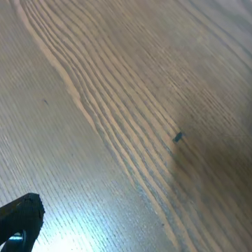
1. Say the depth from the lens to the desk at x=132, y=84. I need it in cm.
Depth: 29.1 cm.
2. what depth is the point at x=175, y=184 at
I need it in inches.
9.8 in or so.
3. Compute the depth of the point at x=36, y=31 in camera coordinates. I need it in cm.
Somewhere near 33.1 cm.
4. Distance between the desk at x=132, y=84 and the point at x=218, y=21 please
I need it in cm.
~15.3 cm
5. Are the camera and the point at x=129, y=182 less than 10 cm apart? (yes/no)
No
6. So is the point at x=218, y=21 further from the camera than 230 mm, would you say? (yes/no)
Yes
